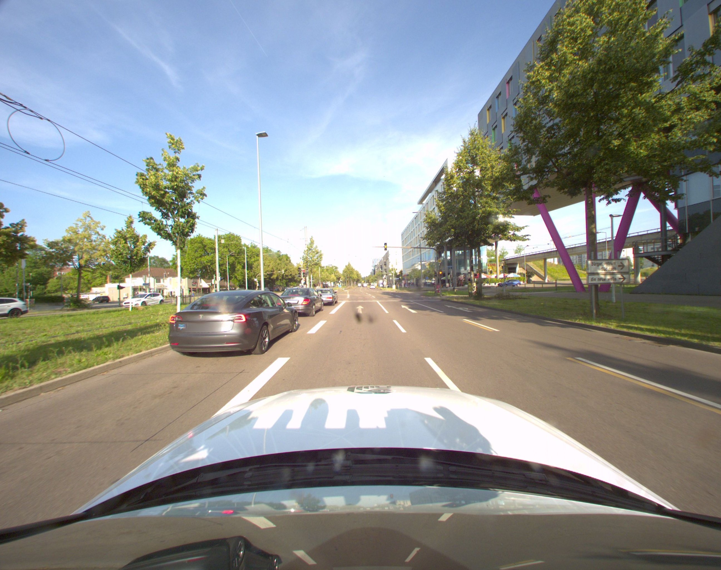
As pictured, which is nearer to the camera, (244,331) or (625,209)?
(244,331)

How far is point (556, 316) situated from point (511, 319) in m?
1.82

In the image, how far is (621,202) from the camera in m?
11.3

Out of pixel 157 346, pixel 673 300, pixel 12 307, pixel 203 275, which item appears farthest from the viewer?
pixel 203 275

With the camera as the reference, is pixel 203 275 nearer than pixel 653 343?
No

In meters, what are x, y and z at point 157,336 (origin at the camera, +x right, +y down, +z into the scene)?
(-5.86, 1.48, 7.58)

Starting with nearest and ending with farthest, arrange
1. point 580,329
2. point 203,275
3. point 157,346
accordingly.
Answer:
point 157,346 < point 580,329 < point 203,275

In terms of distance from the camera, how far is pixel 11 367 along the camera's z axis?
178 inches

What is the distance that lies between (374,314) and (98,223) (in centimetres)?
3766

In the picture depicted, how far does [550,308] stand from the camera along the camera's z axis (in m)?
13.6

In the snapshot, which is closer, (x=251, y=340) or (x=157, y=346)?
(x=251, y=340)

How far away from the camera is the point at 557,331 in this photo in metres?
8.47

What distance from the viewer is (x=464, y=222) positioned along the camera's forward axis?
62.1ft

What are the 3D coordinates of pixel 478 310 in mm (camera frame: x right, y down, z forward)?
(6279, 1500, 15038)

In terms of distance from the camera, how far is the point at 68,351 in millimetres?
6406

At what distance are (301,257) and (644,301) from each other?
28.4 m

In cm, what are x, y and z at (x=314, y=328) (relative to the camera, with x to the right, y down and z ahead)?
(-184, 159, 966)

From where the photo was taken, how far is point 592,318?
973 centimetres

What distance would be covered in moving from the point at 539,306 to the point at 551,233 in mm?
17854

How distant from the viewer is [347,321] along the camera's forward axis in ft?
36.7

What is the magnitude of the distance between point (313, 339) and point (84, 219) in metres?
40.4

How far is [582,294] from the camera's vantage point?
72.9ft

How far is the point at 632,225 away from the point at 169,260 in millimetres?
79437
